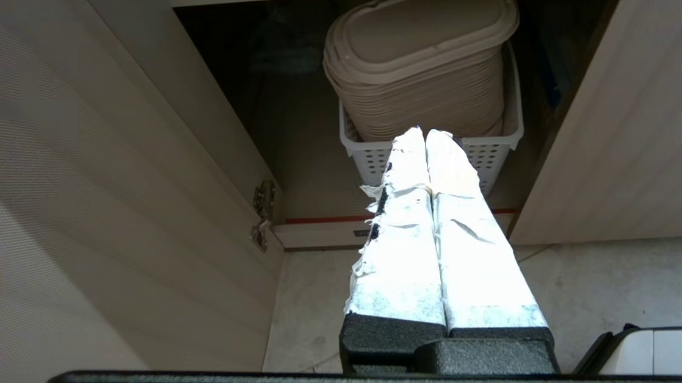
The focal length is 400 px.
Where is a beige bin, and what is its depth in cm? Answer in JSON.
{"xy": [411, 55], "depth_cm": 46.6}
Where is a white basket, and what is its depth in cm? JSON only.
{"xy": [486, 150], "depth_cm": 55.9}
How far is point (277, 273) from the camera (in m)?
0.676
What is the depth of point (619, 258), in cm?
71.5
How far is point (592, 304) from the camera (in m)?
0.676
